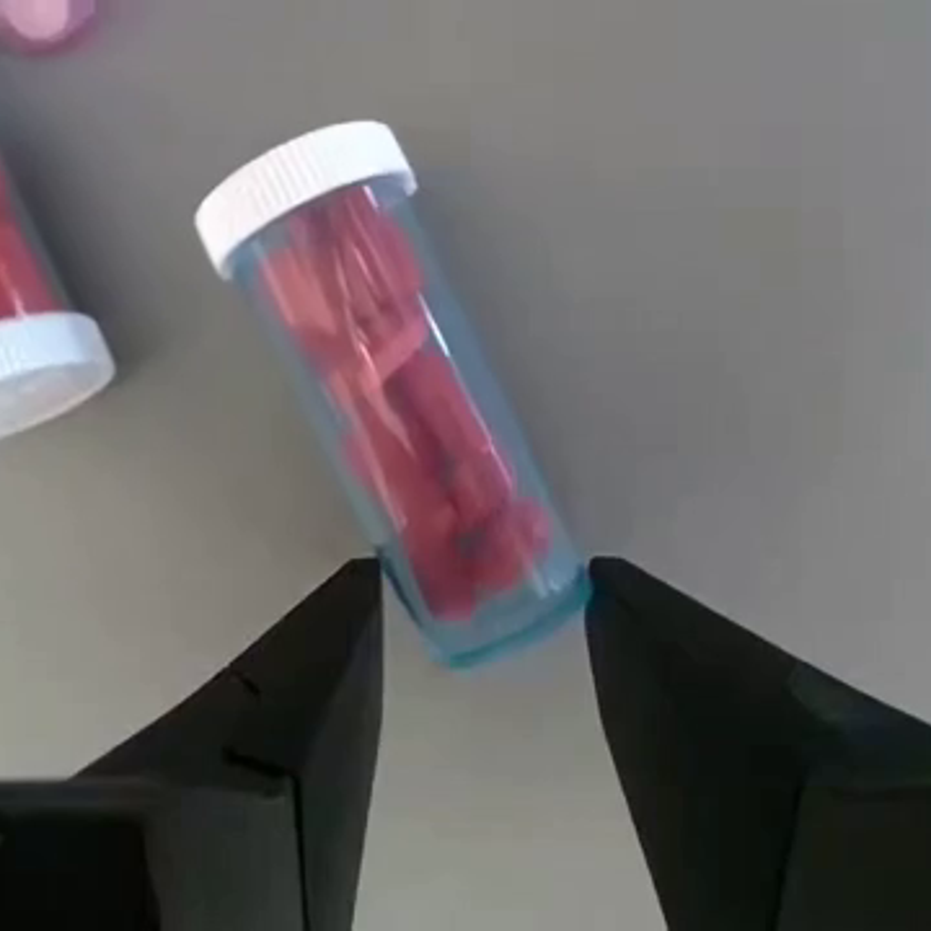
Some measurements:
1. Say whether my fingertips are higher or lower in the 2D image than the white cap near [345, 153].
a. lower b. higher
a. lower
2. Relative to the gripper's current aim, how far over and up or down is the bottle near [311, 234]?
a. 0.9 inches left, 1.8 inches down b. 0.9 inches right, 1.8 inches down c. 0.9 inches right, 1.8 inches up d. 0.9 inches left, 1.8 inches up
d. 0.9 inches left, 1.8 inches up
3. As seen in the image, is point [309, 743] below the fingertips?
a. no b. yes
b. yes
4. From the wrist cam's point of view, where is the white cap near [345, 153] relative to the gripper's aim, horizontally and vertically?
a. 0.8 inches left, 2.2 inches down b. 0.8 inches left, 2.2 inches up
b. 0.8 inches left, 2.2 inches up
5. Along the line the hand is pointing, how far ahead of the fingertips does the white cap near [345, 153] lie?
0.2 inches.
